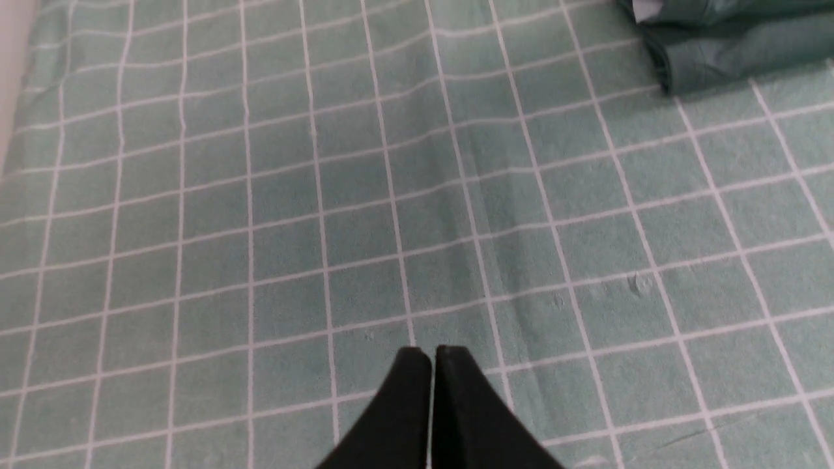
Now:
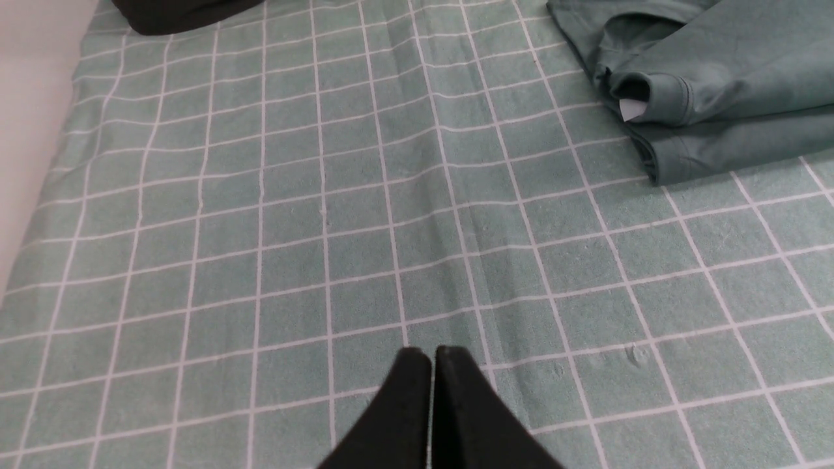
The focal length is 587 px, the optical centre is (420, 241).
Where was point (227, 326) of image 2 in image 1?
[220, 259]
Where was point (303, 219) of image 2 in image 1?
[292, 143]
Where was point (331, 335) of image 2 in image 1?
[327, 268]
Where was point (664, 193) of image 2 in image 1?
[677, 104]
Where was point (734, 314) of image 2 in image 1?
[742, 240]
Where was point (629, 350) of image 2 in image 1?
[632, 280]
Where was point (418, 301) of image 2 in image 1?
[415, 232]
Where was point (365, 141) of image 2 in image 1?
[354, 49]
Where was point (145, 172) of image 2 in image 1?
[122, 92]
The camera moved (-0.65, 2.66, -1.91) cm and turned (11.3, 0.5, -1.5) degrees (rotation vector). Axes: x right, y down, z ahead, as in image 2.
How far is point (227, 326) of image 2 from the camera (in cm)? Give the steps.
Same point in image 1: (220, 259)
Lens distortion: small
Corrected for the turn = (220, 259) rotated by (-11.3, -0.5, 1.5) degrees = (207, 372)
Parallax in y = 372 - 326 = 46 px
Pixels from centre = 372 - 241 = 131 px
Depth = (focal length × move down - pixels from centre × move ahead) / parallax = (587 × 2.66 - 131 × (-1.91)) / 46 = (1561.42 - (-250.21)) / 46 = 1811.63 / 46 = 39.4 cm
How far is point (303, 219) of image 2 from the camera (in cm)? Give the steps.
Same point in image 1: (292, 143)
Lens distortion: small
Corrected for the turn = (292, 143) rotated by (-11.3, -0.5, 1.5) degrees = (289, 256)
Parallax in y = 256 - 219 = 37 px
Pixels from centre = 256 - 241 = 15 px
Depth = (focal length × move down - pixels from centre × move ahead) / parallax = (587 × 2.66 - 15 × (-1.91)) / 37 = (1561.42 - (-28.65)) / 37 = 1590.07 / 37 = 43.0 cm
